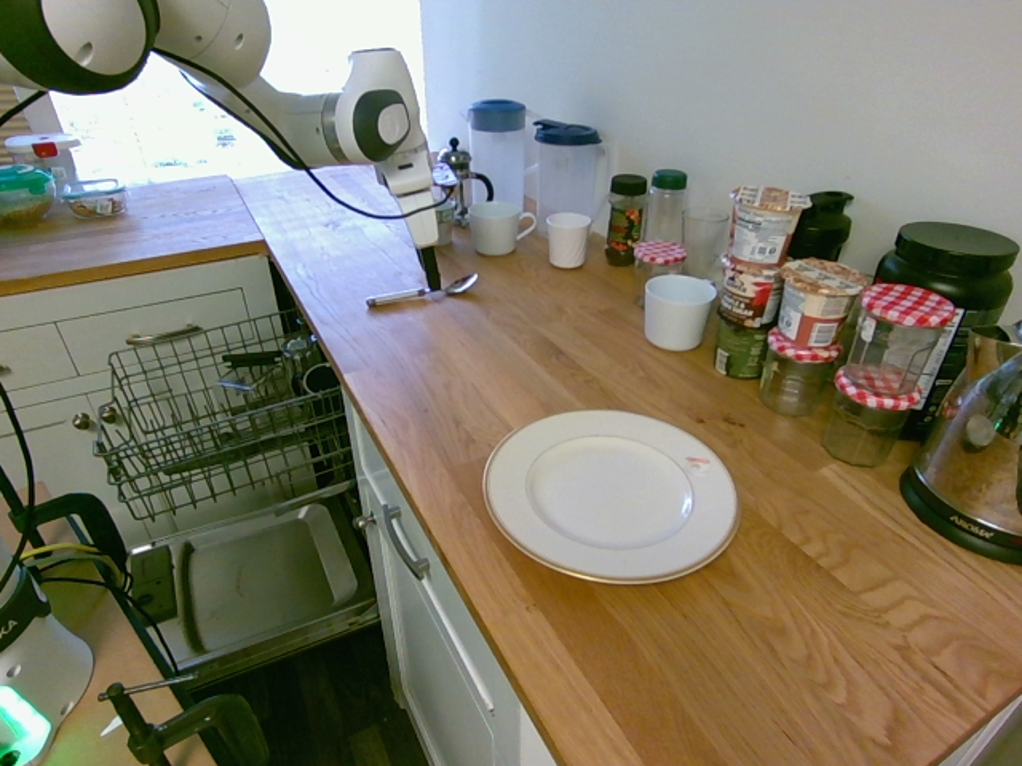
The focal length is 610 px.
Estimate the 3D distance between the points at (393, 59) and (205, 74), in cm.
29.0
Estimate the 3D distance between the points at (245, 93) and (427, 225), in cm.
27.5
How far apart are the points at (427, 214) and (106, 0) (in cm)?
48.1
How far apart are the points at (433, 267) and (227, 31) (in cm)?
44.9
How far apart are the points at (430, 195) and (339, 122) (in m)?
0.156
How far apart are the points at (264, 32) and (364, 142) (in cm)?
18.9
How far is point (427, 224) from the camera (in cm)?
87.4
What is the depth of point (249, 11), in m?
0.569
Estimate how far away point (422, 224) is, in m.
0.872
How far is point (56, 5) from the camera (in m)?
0.394
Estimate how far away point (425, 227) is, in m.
0.876
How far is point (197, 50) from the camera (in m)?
0.554
